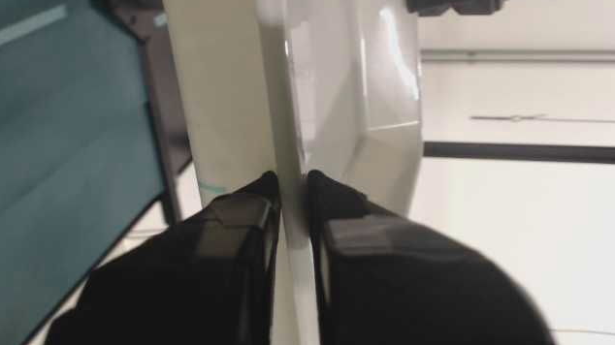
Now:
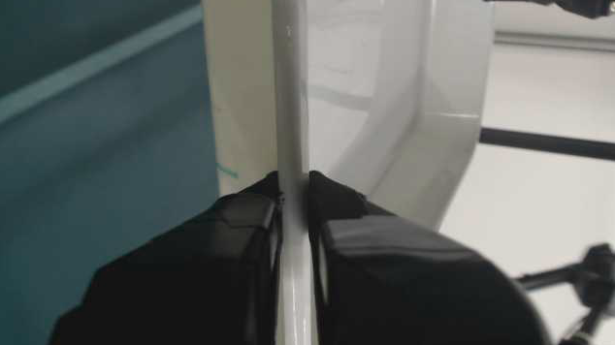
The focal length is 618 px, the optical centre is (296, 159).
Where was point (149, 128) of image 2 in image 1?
out of view
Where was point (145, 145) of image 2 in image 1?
out of view
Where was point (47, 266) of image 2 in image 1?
out of view
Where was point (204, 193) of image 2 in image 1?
out of view
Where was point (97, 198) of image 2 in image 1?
out of view
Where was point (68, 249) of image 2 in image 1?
out of view
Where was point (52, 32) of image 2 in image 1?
out of view
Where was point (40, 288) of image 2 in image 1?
out of view
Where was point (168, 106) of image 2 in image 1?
out of view
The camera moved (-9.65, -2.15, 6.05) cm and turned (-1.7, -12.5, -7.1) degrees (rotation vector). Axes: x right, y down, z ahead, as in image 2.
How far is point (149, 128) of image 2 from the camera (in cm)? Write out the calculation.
In image 1: out of view, so can't triangulate
Estimated depth ≈ 45.3 cm
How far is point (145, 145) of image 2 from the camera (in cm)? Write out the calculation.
In image 1: out of view, so can't triangulate
Estimated depth ≈ 45.2 cm
